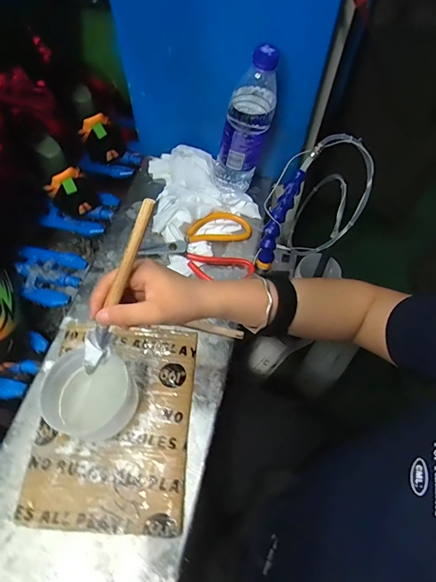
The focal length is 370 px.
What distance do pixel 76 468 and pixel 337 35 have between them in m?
0.630

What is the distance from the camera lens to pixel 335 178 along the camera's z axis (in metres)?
0.674

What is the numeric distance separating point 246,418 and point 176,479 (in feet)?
0.478

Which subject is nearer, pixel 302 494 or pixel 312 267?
pixel 302 494

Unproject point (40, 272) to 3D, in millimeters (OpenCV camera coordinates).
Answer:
(-285, -30, 593)

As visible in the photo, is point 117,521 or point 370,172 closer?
point 117,521

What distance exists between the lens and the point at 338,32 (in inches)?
19.13

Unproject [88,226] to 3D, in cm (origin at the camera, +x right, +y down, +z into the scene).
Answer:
(-22.9, -11.4, 65.6)

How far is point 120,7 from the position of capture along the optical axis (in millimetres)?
477

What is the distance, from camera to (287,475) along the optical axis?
18.34 inches

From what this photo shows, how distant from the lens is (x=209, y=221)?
60.6 cm

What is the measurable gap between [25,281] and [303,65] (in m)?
0.521

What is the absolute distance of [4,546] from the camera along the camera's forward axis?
1.292ft

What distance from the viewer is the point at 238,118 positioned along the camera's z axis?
52.1 centimetres

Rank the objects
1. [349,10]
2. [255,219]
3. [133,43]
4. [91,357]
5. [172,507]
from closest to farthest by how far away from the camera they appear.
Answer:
[91,357] < [172,507] < [349,10] < [133,43] < [255,219]

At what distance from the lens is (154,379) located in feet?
1.553

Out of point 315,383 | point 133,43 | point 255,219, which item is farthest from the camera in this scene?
point 315,383

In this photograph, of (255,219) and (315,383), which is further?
(315,383)

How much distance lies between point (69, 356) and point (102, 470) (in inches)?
5.31

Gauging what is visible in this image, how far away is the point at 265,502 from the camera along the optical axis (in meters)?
0.459

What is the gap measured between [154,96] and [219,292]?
385 mm

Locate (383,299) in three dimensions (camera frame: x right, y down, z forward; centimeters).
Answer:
(18.0, 1.0, 40.1)

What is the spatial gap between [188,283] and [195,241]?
0.235 m
